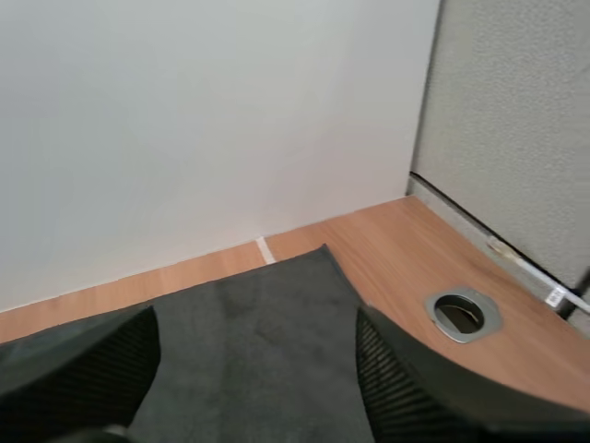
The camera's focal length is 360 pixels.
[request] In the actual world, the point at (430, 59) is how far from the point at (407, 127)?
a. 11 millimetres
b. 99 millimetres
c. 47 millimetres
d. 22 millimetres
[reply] b
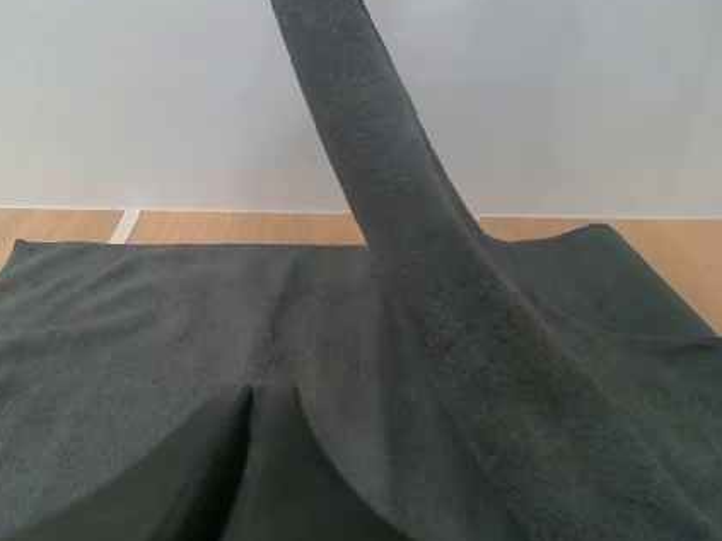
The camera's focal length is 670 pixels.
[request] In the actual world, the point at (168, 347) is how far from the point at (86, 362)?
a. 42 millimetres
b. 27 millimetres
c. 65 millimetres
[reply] a
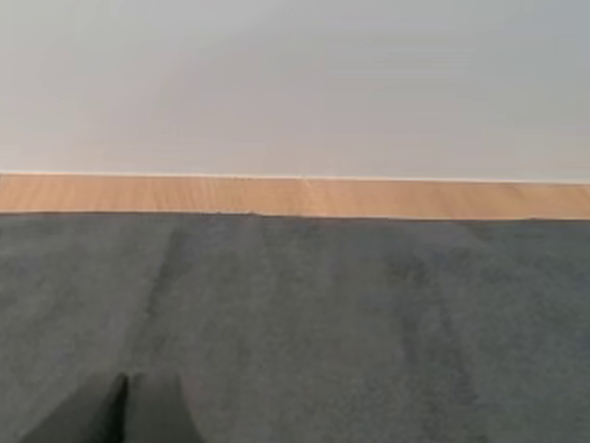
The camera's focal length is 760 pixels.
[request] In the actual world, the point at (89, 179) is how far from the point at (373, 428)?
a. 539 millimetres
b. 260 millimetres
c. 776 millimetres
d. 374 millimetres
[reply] b
